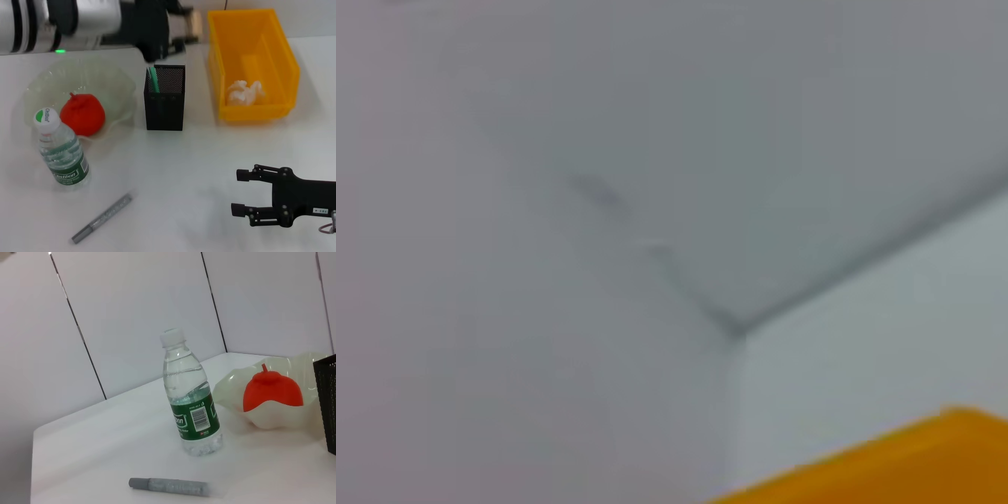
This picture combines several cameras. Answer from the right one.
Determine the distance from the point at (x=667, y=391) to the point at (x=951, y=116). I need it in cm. 29.3 centimeters.
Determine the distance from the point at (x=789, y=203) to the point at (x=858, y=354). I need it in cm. 14.3 centimeters.
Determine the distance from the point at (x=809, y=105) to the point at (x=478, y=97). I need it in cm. 24.6 centimeters.
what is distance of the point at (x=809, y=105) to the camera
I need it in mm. 685 millimeters.
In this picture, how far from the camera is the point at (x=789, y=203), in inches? 28.8 inches.
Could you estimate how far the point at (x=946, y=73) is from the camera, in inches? 26.3 inches.
